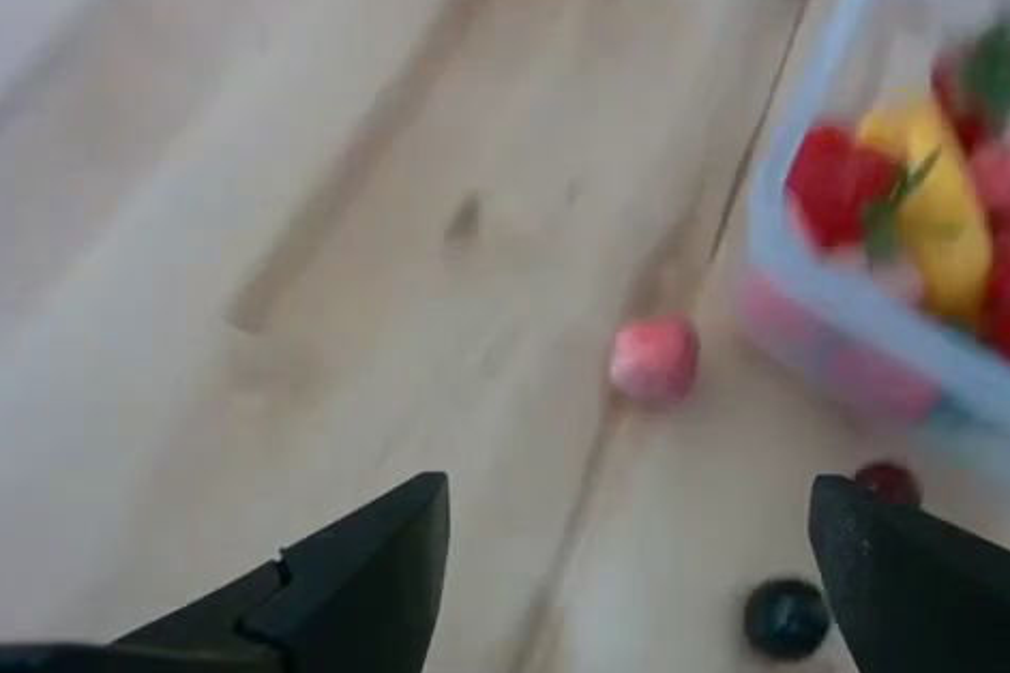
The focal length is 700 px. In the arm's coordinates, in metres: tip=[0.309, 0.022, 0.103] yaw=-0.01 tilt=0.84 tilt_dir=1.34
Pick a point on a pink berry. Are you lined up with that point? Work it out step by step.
Pink berry: at (652, 359)
Where the gripper would land, going straight down: (523, 602)
Gap right in the picture ≈ 0.032 m
Gap up in the picture ≈ 0.067 m
Picture right, in the arm's axes = (cos(yaw), sin(yaw)) = (cos(-0.01), sin(-0.01)) = (1.000, -0.010)
Picture up, in the arm's axes = (-sin(yaw), cos(yaw)) = (0.010, 1.000)
Move = gap right × picture right + gap up × picture up = 0.032 × (1.000, -0.010) + 0.067 × (0.010, 1.000) = (0.033, 0.067) m
Goal = tip + move = (0.309, 0.022) + (0.033, 0.067) = (0.342, 0.089) m
Length of the move = √(0.033² + 0.067²) = 0.075 m
Lined up (within 0.02 m)? 0.075 ≥ 0.02, so no
